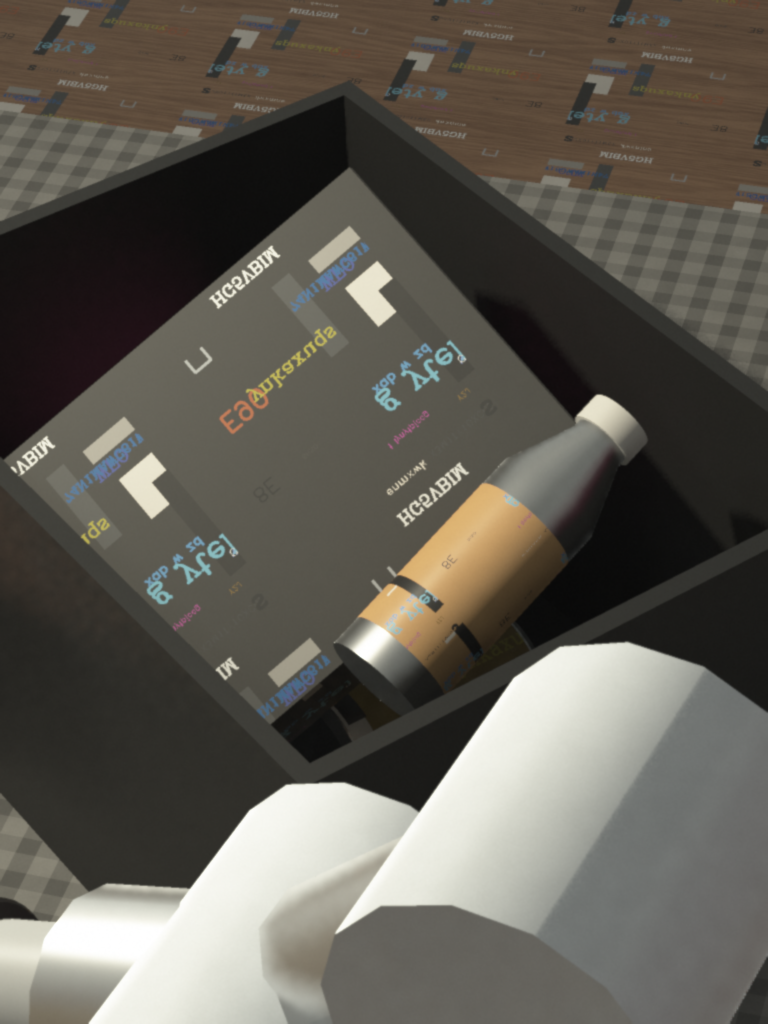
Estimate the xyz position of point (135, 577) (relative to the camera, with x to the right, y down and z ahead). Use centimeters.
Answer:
(-11.0, 2.9, 143.6)

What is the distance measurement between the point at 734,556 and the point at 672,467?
16.2 centimetres

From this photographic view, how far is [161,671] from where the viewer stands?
1.308 m

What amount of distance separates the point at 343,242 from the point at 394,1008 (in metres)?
0.684

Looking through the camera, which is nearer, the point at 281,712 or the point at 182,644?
the point at 182,644

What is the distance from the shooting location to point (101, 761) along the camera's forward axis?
1.411 meters

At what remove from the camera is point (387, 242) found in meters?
1.450

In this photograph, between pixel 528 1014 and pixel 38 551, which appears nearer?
pixel 528 1014

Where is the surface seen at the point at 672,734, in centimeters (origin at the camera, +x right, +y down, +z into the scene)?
(7.3, 5.7, 82.4)

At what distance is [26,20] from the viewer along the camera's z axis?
3367 mm

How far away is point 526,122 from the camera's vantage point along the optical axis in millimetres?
3191

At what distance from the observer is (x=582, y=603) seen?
1610mm

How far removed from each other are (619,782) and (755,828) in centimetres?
4.0

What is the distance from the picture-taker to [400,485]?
1428mm

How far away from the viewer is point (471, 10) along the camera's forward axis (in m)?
3.356

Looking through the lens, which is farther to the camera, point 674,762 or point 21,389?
point 21,389

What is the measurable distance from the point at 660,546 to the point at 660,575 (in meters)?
0.018
